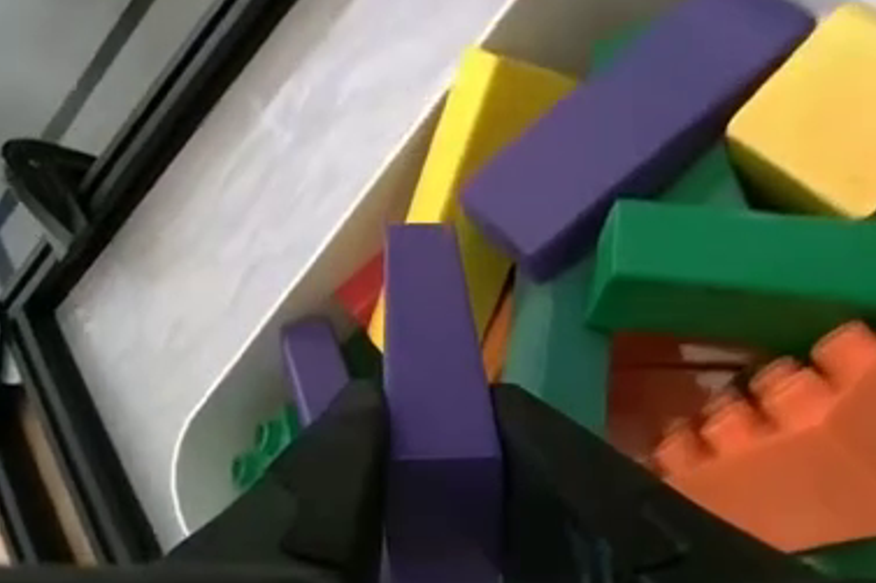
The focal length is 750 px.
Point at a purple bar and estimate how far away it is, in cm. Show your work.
Location: (433, 414)
Edge pixels: (392, 426), (496, 429)
Apparent size = √((496 - 392)² + (429 - 426)²) = 104 px
Physical size ≈ 1.2 cm
Distance = focal length × physical size / apparent size = 750 × 1.2 / 104 = 8.7 cm
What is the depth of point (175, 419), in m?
0.330
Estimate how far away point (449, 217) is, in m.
0.175
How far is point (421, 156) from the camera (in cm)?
18.6
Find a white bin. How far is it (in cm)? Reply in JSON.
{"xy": [249, 384], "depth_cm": 21.3}
